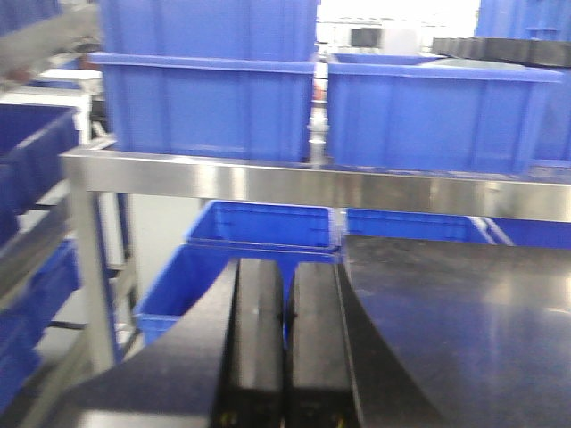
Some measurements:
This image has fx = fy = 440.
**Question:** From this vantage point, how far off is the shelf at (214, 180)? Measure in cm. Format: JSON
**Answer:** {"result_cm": 68.6}

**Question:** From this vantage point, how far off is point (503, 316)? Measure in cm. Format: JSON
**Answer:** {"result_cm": 51.1}

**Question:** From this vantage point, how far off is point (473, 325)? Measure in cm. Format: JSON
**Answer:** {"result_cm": 49.3}

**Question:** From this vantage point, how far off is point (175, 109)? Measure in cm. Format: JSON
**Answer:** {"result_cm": 68.8}

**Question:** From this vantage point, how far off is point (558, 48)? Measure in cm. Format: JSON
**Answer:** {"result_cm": 83.2}

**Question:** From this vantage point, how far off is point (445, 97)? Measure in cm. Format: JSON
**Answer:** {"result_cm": 67.4}

